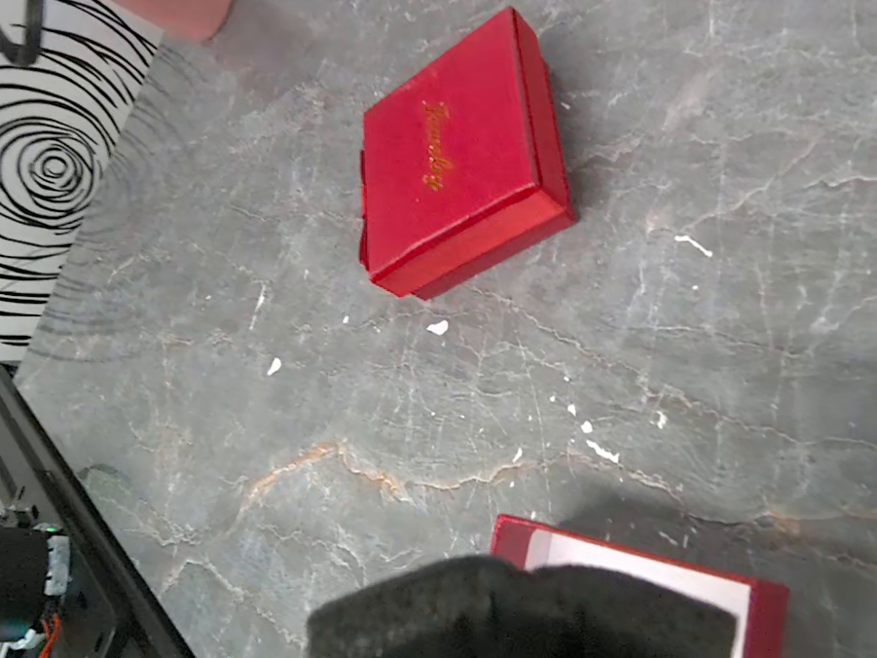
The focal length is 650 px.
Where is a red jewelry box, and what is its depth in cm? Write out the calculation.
Location: (459, 167)
Endpoints: (364, 209), (553, 109)
Size in the image = sqrt((553 - 364)^2 + (209 - 109)^2) = 214 px
Real size: about 8.9 cm
Depth = focal length * real size / size in the image = 650 * 8.9 / 214 = 27.0 cm
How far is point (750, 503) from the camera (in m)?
0.192
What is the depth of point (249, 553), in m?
0.321
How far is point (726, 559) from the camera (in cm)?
19.2
